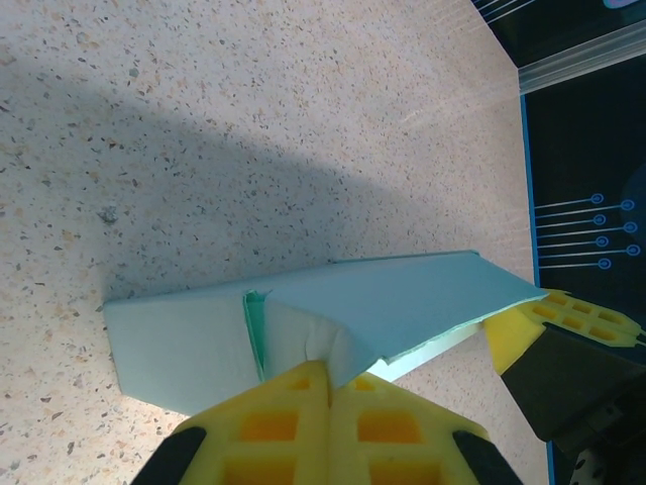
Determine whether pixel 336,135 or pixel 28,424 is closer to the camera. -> pixel 28,424
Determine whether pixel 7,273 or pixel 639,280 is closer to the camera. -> pixel 7,273
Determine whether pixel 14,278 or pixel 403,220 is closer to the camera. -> pixel 14,278
